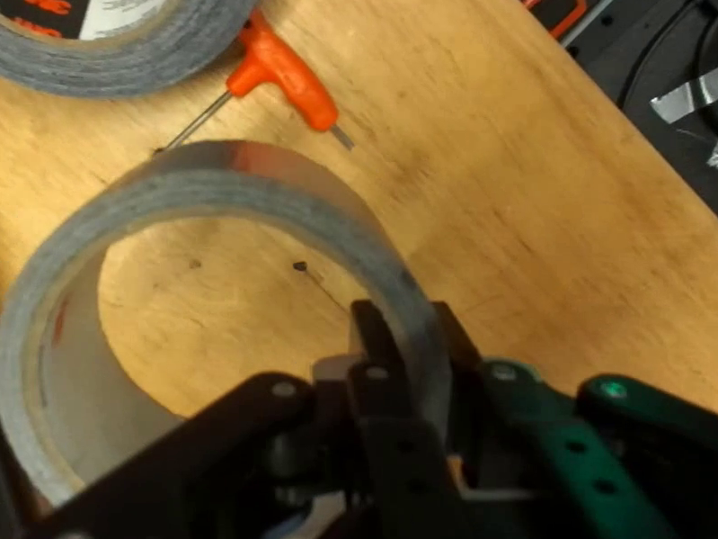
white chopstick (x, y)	not in the image
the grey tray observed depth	not visible
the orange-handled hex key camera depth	266 millimetres
